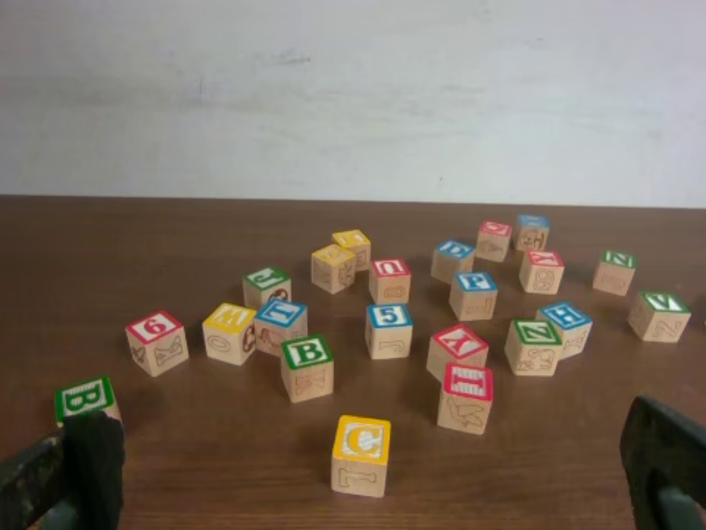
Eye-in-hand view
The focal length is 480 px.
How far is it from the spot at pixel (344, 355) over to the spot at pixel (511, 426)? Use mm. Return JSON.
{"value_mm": 129}
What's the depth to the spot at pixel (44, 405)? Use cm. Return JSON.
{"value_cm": 32}
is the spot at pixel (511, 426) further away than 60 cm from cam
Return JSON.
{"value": false}
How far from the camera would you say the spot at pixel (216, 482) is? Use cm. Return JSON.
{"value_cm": 27}
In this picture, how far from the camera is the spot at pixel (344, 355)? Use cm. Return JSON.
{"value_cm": 37}
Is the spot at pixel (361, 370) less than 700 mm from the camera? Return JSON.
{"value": true}
